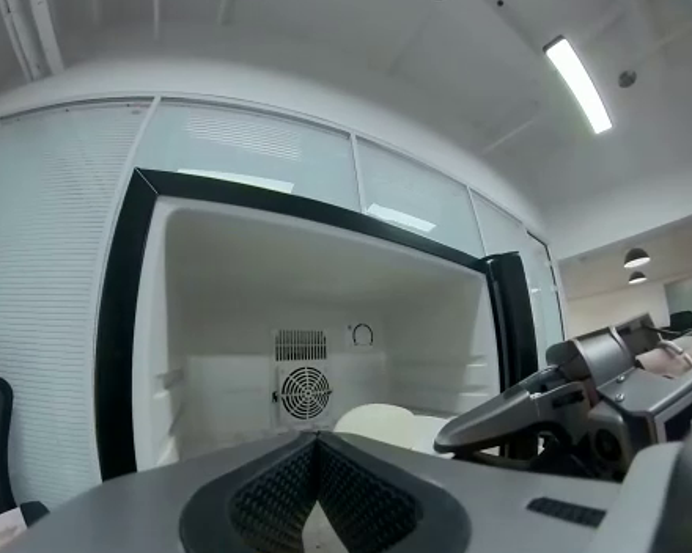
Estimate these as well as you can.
[request] Estimate the true distance between the point at <114, 260> and the point at <419, 206>.
[reply] 59.5 inches.
[request] Depth-wise, which is further back, the point at <165, 165> or the point at <530, 360>?
[reply] The point at <165, 165>.
[request] Please tell me whether the point at <431, 399> or the point at <309, 467> is farther from the camera.
[reply] The point at <431, 399>.
[request] From the camera's point of view, which is nearer: the point at <419, 206> or the point at <114, 260>?
[reply] The point at <114, 260>.
[request] Find the distance between the point at <436, 303> and the camera.
[reply] 13.9 inches.
[request] Report the point-to-point distance between the point at <436, 303> and the point at <309, 467>.
[reply] 12.4 inches.
[request] I'd like to know the distance between the point at <165, 165> and the point at <530, 360>.
[reply] 48.9 inches.
